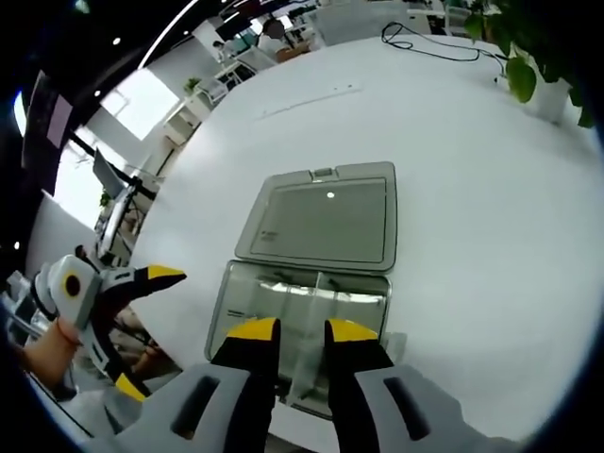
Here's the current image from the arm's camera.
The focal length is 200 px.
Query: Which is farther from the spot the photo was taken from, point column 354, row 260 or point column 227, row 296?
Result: Point column 227, row 296
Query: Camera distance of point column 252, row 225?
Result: 22.9 cm
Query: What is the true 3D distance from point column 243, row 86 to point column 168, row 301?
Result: 99.5 cm
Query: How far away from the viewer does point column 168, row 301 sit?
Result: 30.3 cm
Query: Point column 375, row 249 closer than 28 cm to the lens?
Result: Yep
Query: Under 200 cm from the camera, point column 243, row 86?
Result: Yep
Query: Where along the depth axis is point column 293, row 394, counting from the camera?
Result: 11.6 cm
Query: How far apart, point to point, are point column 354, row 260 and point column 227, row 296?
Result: 13.3 cm
